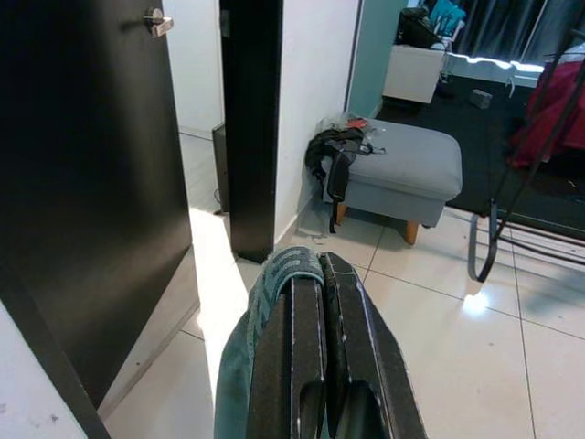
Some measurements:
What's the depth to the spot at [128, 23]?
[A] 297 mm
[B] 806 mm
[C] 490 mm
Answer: B
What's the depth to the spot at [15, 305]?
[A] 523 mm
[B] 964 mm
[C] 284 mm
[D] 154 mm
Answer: A
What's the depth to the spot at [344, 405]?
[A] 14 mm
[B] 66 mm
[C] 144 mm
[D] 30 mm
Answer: B
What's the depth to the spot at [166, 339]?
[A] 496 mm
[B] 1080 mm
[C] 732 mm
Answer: B
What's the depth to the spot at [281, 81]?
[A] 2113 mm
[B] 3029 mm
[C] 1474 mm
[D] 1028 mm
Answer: D
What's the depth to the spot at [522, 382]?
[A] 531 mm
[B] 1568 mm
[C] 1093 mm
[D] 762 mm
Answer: C
